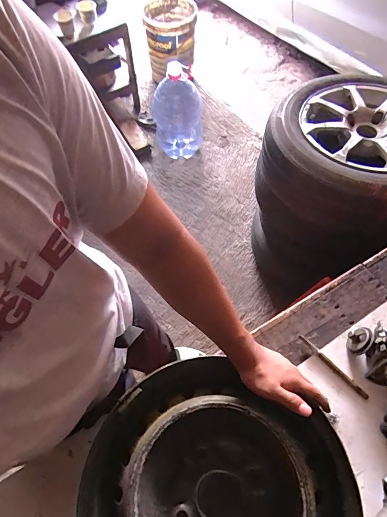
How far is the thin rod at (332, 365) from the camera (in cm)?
68.6
